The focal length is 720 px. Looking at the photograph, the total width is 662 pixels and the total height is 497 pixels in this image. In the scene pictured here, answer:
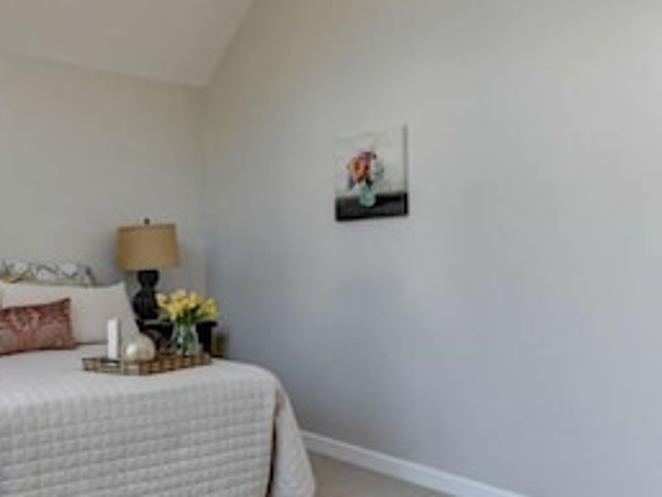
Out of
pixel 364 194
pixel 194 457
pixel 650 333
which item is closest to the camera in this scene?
pixel 194 457

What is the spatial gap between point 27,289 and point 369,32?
2290 millimetres

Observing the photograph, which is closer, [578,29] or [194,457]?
[194,457]

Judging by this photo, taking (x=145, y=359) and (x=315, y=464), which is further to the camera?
(x=315, y=464)

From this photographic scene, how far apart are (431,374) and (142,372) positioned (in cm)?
157

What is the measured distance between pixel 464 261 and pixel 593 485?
106 centimetres

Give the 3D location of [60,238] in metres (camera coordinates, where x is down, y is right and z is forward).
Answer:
(-0.06, -1.69, 4.26)

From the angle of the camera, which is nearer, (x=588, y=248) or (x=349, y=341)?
(x=588, y=248)

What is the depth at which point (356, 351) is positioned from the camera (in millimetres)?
4090

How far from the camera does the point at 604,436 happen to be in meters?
3.22

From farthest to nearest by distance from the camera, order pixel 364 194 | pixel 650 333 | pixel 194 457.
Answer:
pixel 364 194 → pixel 650 333 → pixel 194 457

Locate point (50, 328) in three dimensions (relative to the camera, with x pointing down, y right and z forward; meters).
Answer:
(0.40, -1.39, 3.39)

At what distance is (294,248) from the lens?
14.5ft

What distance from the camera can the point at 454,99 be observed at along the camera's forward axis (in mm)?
3645

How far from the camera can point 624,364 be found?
3.17m

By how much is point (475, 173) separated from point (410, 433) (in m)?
1.33

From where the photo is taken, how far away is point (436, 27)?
372 cm

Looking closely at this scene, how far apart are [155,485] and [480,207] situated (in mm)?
1947

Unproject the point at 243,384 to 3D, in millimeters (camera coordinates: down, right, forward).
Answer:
(531, -355, 2809)

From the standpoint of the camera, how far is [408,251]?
383cm

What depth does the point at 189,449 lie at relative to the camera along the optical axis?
2.60 metres

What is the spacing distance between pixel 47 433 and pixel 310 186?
7.93 ft

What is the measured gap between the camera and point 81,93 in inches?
173
